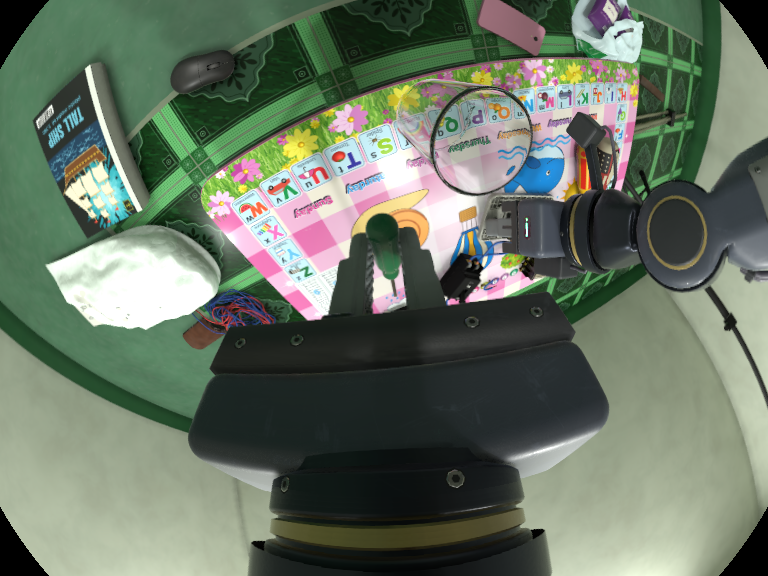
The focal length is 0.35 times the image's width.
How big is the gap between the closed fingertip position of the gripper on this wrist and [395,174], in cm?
12.0

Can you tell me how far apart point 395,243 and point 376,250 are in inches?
0.49

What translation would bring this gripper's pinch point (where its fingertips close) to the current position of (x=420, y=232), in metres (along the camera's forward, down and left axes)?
(0.148, -0.039, -0.042)

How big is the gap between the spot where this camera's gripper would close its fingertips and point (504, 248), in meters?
0.12

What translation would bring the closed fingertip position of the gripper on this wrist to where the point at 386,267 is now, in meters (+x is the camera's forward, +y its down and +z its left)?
(0.010, 0.014, -0.001)

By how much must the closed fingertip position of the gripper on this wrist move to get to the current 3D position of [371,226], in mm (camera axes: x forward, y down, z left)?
(-25, -5, 7)

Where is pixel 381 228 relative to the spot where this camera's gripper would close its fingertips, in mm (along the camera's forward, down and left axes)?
(-26, -4, 2)

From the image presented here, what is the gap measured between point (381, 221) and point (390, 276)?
6.7cm

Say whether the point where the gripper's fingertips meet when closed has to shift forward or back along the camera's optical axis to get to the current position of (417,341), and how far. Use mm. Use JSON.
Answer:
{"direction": "back", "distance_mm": 93}

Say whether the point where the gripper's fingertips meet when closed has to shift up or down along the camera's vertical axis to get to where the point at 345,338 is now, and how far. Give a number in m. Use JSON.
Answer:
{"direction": "down", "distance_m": 0.041}

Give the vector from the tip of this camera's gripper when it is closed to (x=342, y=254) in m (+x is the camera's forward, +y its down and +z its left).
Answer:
(0.143, -0.012, 0.049)

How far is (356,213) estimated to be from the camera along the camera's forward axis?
0.27m

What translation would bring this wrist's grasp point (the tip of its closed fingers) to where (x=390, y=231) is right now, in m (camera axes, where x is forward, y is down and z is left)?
(-0.027, -0.002, -0.003)

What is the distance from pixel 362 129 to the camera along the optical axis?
0.20m

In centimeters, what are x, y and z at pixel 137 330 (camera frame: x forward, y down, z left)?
(60.1, 14.0, 80.9)

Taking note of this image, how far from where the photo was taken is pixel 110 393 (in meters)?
0.73

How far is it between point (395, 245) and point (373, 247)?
0.49 inches

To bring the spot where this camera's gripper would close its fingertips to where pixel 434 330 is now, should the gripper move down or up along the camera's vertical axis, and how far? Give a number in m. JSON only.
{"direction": "down", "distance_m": 0.039}

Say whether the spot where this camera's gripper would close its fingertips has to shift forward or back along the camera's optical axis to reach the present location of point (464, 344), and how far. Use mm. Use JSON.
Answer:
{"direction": "back", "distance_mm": 96}

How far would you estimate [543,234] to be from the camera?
17.6 centimetres
